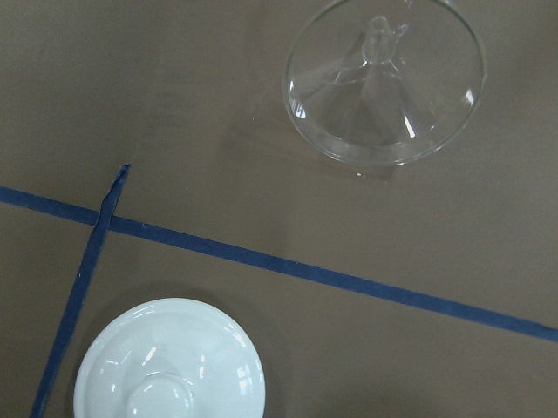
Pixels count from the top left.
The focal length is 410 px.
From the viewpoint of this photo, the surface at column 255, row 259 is 10.4 inches away.
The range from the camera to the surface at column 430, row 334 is 10.2 inches.
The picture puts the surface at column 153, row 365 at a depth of 9.4 inches.
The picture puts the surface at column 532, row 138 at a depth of 11.5 inches.
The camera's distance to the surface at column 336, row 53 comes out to 11.7 inches.
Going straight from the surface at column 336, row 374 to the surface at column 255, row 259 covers 3.4 inches.
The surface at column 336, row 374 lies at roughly 9.9 inches from the camera.
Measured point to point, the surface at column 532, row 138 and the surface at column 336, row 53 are 6.1 inches apart.
